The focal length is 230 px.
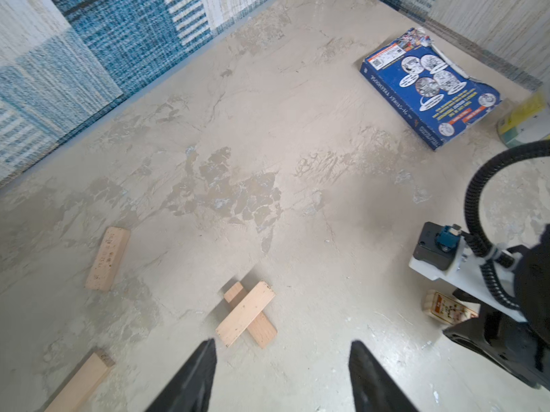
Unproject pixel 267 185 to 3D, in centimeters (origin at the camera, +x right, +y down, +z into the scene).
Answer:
(-1.2, -3.1, 35.6)

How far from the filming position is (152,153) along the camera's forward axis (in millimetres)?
375

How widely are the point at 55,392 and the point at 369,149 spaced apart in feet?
1.66

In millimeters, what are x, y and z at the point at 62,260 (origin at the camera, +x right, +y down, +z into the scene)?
(-287, 69, 325)

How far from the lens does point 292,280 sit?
313 millimetres

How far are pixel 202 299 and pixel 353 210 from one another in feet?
0.78

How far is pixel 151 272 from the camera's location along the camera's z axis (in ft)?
1.04

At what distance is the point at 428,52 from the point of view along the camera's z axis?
1.312 feet

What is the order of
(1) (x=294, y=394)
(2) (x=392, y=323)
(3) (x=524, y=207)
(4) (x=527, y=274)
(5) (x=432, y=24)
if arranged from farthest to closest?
(5) (x=432, y=24) → (3) (x=524, y=207) → (2) (x=392, y=323) → (1) (x=294, y=394) → (4) (x=527, y=274)

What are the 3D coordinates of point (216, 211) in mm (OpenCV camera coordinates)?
(-86, 7, 344)

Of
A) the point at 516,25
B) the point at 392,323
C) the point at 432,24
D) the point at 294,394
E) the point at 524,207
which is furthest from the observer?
the point at 432,24

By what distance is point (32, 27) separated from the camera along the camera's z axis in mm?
298

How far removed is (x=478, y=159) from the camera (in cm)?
36.7

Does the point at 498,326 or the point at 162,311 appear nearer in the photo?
the point at 498,326

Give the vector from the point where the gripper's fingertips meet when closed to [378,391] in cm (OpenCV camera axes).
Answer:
(2.7, 0.1, -3.0)

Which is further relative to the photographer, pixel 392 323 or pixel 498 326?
pixel 392 323

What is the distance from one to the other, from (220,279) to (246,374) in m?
0.11

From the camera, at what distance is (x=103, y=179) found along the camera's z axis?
0.36m

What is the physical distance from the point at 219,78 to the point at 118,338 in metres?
0.40

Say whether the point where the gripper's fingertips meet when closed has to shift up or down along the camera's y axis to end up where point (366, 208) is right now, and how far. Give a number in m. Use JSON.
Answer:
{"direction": "up", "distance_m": 0.044}

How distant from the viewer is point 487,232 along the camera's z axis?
1.081 feet

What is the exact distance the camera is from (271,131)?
0.39 metres

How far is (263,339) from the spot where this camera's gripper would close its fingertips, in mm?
210

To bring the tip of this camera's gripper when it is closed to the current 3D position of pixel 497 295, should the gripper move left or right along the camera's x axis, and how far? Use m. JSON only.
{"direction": "right", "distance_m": 0.178}

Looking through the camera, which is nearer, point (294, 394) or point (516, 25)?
point (294, 394)

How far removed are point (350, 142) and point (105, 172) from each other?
0.39 metres

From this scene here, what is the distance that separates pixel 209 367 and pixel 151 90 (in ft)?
1.51
